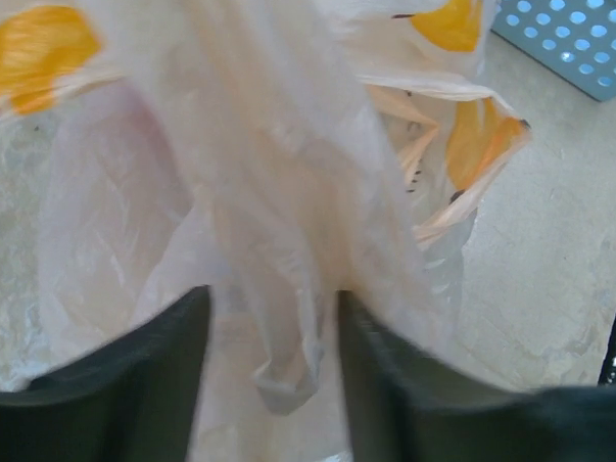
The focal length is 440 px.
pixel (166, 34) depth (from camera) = 94 millimetres
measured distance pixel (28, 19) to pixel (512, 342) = 306 millimetres
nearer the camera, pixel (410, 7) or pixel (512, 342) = pixel (410, 7)
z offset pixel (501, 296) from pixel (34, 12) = 191 millimetres
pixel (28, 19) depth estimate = 107 millimetres
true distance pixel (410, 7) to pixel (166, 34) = 82 millimetres
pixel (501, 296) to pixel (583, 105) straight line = 153 millimetres
